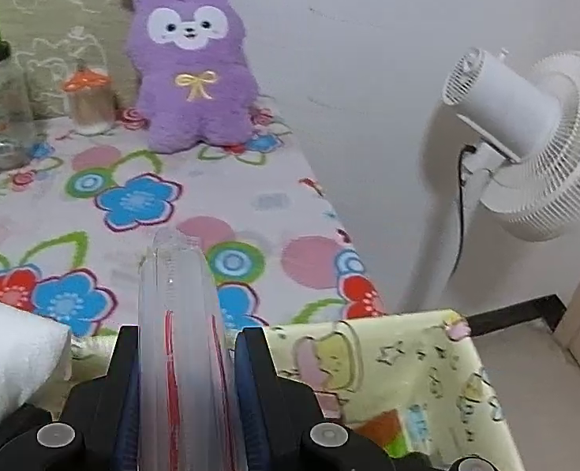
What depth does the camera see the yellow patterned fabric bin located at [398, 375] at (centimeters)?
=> ~23.5 centimeters
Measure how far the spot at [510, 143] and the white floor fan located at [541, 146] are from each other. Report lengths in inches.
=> ~1.8 inches
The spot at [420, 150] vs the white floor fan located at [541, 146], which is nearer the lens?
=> The white floor fan located at [541, 146]
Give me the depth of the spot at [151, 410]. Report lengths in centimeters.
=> ~9.1 centimeters
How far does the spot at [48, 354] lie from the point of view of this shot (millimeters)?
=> ~108 millimeters
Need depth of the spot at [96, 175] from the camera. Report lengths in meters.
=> ~0.483 meters
